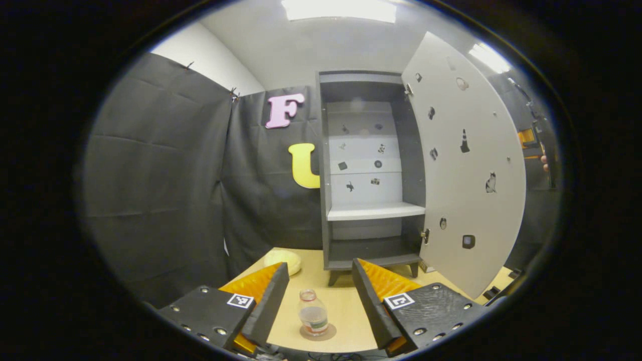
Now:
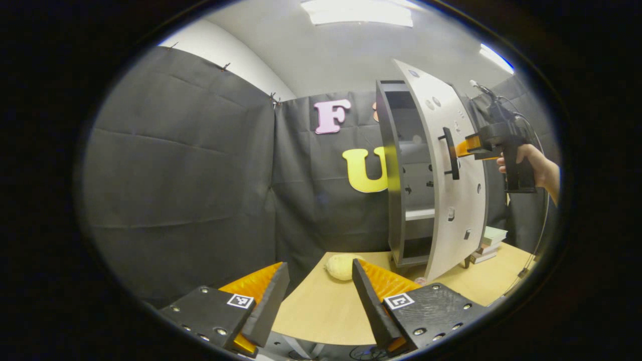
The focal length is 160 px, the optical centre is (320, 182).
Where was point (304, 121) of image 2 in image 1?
[257, 115]
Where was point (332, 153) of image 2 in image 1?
[279, 147]
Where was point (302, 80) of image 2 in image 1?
[269, 73]
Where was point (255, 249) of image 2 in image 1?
[205, 241]
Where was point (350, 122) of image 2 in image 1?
[301, 116]
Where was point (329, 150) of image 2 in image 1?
[276, 144]
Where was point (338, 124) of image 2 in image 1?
[288, 118]
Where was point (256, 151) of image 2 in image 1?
[208, 145]
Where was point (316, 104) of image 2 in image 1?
[270, 99]
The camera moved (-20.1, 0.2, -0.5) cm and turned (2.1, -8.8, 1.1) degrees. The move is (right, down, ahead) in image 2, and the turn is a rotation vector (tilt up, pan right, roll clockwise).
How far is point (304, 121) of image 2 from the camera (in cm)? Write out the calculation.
Match in image 1: (257, 115)
Lens distortion: too large to triangulate
Depth ≈ 116.1 cm
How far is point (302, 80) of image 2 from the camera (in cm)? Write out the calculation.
Match in image 1: (269, 73)
Lens distortion: too large to triangulate
Depth ≈ 225.0 cm
